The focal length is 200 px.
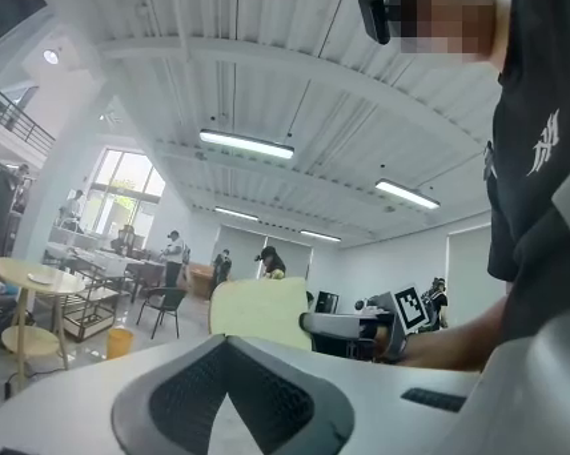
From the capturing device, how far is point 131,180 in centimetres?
369.4

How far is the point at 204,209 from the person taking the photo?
4.464 meters

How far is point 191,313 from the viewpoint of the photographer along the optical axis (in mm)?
3404

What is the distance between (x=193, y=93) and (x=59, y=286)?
2316mm

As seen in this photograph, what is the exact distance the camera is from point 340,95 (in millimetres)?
1874

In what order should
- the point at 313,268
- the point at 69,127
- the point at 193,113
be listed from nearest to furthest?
1. the point at 69,127
2. the point at 193,113
3. the point at 313,268

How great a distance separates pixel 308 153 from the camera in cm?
289.4

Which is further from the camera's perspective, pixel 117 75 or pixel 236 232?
pixel 236 232

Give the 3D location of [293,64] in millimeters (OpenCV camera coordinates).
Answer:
(140, -1334, 1444)

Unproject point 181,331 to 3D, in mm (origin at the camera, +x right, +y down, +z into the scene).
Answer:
(-1434, 1551, 2451)

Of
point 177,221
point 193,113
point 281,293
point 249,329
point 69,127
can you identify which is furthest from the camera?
point 177,221

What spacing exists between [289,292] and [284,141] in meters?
2.732

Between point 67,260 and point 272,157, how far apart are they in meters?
2.973

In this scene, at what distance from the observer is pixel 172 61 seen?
1486mm

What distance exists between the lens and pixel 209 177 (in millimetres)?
3979

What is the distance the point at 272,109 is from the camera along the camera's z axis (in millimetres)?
2156

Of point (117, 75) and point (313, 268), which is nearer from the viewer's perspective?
point (117, 75)

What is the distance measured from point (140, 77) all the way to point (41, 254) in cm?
218.7

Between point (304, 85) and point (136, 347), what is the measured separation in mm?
3232

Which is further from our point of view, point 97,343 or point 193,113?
point 193,113

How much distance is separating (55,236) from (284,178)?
3259 mm

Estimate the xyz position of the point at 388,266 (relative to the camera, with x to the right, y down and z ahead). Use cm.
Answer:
(243.8, 88.8, 467.9)

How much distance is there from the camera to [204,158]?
8.633 ft
